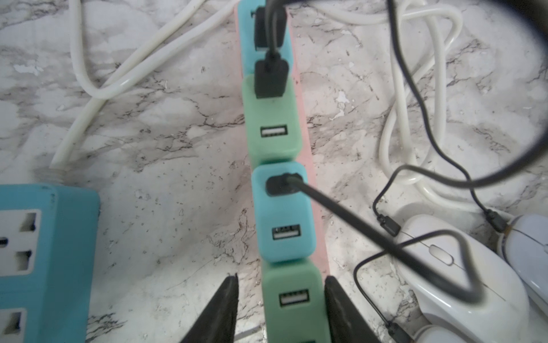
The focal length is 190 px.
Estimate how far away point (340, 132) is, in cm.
17.4
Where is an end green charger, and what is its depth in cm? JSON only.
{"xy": [294, 300], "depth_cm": 7.9}
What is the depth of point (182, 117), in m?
0.160
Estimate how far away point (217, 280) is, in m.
0.142
